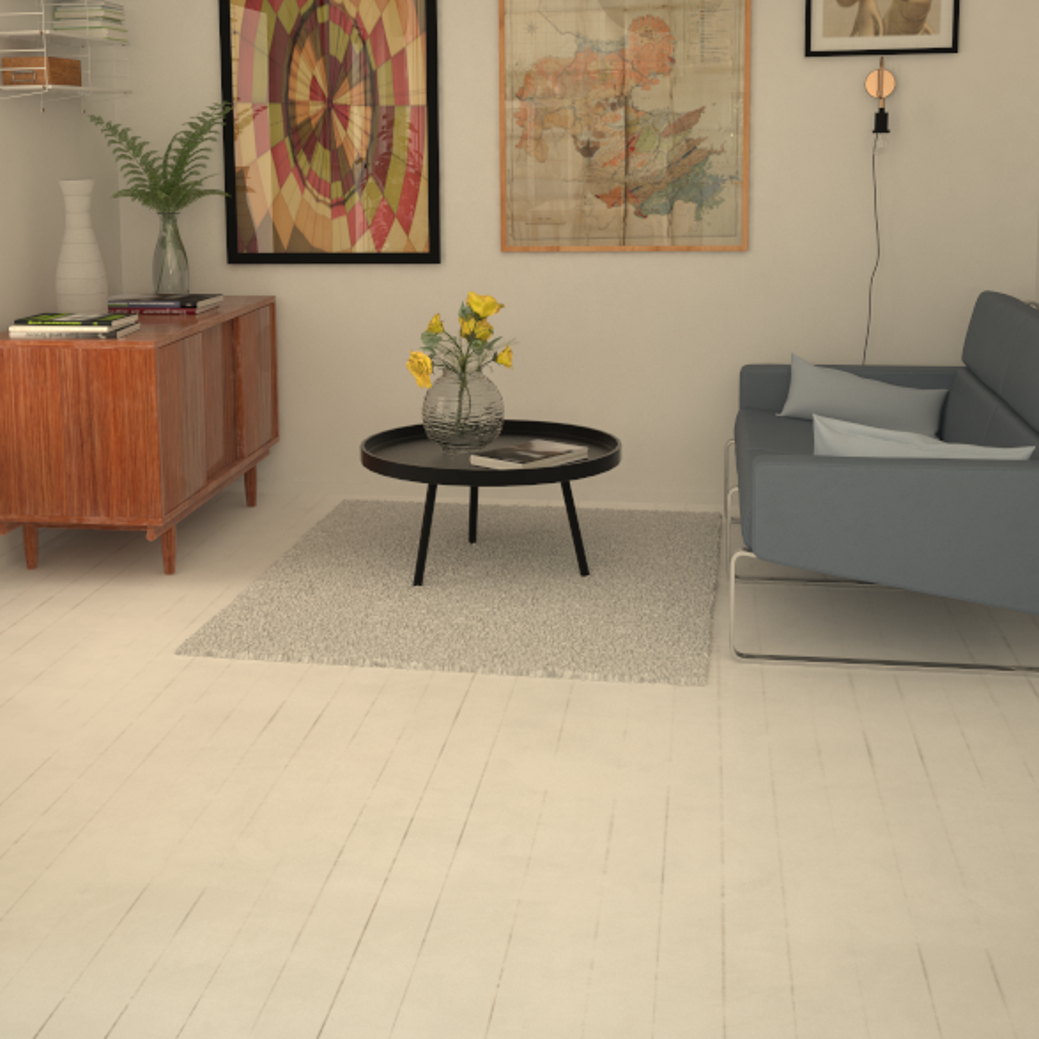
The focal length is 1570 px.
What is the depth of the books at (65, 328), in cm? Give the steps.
Endpoints: (8, 332), (139, 326)
Real span: about 38.3 cm
Apparent span = sqrt((139 - 8)^2 + (332 - 326)^2) = 131 px
Depth = focal length * real span / apparent span = 1570 * 38.3 / 131 = 459.0 cm
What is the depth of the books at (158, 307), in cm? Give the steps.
Endpoints: (108, 307), (218, 306)
Real span: about 36.6 cm
Apparent span = sqrt((218 - 108)^2 + (307 - 306)^2) = 110 px
Depth = focal length * real span / apparent span = 1570 * 36.6 / 110 = 522.4 cm
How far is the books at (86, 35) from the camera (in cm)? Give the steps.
Endpoints: (53, 28), (127, 36)
Real span: about 24.4 cm
Apparent span = sqrt((127 - 53)^2 + (36 - 28)^2) = 74 px
Depth = focal length * real span / apparent span = 1570 * 24.4 / 74 = 517.7 cm
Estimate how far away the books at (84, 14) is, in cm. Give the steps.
Endpoints: (54, 13), (124, 14)
Real span: about 23.0 cm
Apparent span = sqrt((124 - 54)^2 + (14 - 13)^2) = 70 px
Depth = focal length * real span / apparent span = 1570 * 23.0 / 70 = 515.9 cm
